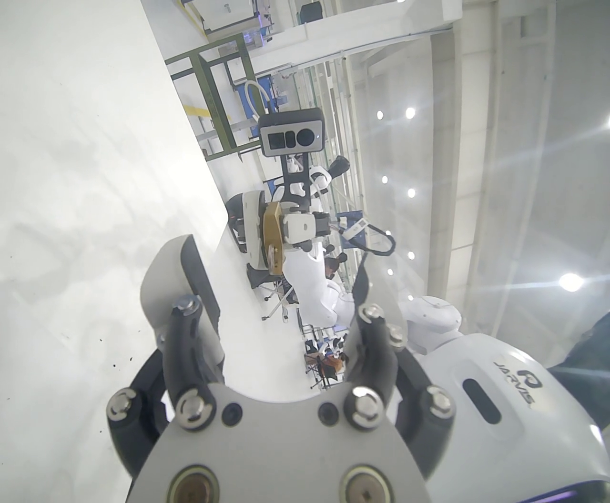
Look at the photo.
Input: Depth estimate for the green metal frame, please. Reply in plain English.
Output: Looks like 139.4 centimeters.
